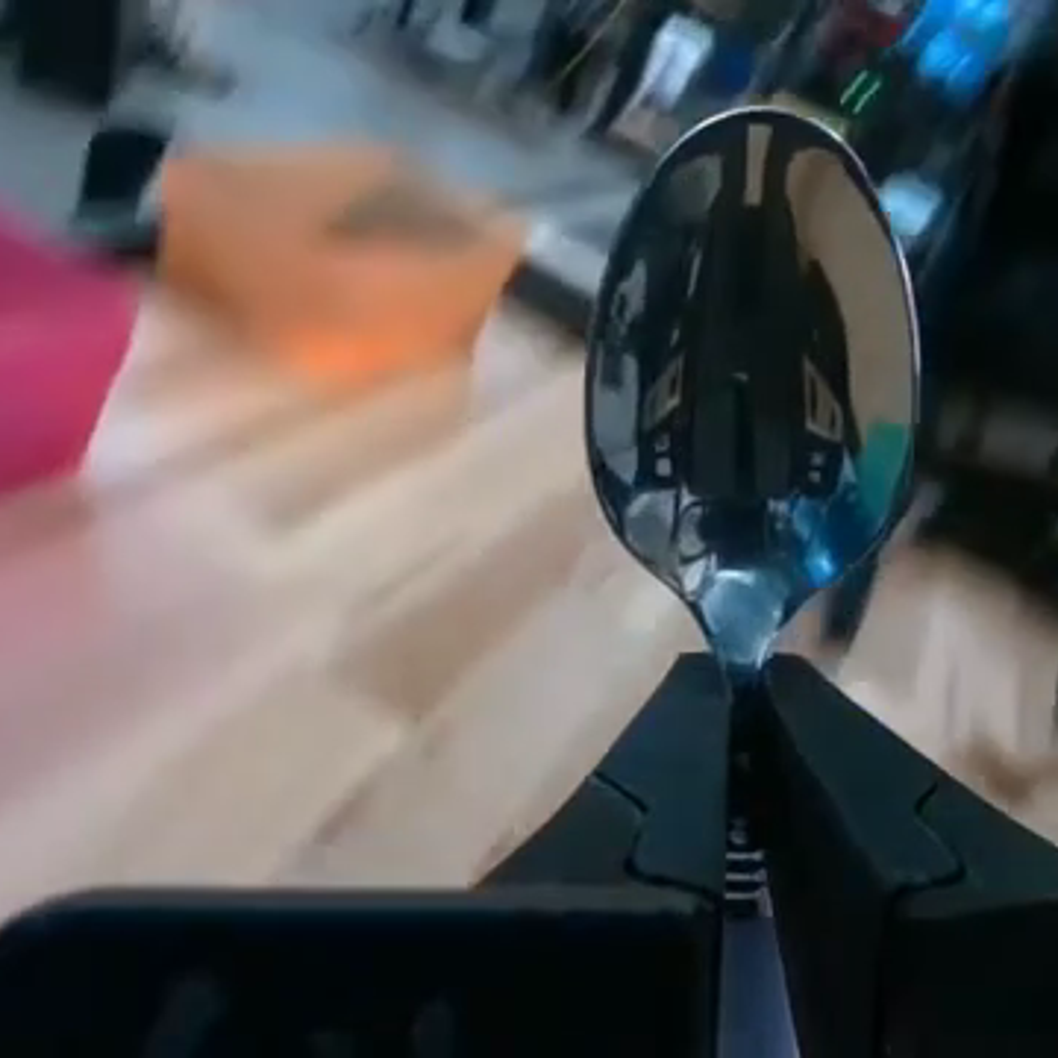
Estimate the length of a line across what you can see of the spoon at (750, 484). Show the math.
Real span ≈ 6.1 cm
Endpoints: (750, 110), (750, 695)
Span in the image = 695 - 110 = 585 px
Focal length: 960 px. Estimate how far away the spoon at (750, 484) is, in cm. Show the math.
Depth = focal length * real span / span in the image = 960 * 6.1 / 585 = 10.0 cm
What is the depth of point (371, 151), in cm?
59.9
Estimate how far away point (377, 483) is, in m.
0.415
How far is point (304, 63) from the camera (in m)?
4.447
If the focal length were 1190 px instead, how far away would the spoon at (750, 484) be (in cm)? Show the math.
Depth = focal length * real span / span in the image = 1190 * 6.1 / 585 = 12.4 cm
